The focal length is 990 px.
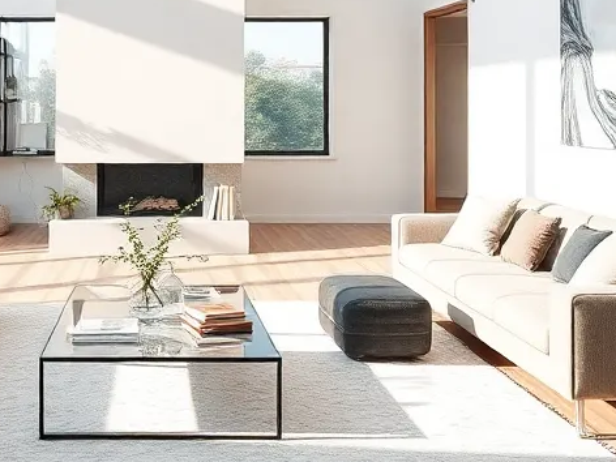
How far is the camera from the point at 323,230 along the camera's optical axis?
33.8ft

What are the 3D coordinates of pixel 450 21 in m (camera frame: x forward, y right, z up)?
(12.78, 1.78, 2.66)

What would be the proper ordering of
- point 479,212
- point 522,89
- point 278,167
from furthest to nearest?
1. point 278,167
2. point 522,89
3. point 479,212

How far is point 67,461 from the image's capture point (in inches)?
148

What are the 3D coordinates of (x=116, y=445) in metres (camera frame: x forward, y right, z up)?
(3.97, -0.76, -0.85)

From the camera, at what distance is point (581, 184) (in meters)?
7.19

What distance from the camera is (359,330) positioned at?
5.32m

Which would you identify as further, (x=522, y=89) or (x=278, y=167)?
(x=278, y=167)

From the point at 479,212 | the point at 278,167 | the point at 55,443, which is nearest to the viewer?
the point at 55,443

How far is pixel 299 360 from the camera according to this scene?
5329 millimetres

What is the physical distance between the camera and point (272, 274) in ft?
25.9

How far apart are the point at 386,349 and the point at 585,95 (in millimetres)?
2635

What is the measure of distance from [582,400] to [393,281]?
161cm

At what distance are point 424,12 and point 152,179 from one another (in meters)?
3.47

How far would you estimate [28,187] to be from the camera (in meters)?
10.2

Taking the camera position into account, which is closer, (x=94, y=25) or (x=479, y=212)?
(x=479, y=212)

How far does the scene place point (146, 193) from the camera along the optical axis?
932 centimetres

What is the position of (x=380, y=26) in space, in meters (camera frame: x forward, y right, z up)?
(10.69, 0.76, 2.19)

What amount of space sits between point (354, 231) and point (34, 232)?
3.21 meters

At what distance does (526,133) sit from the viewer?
8.09m

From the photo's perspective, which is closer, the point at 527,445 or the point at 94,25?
the point at 527,445

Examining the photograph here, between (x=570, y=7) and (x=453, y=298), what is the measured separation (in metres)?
2.47

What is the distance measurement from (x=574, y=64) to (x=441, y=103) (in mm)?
6054
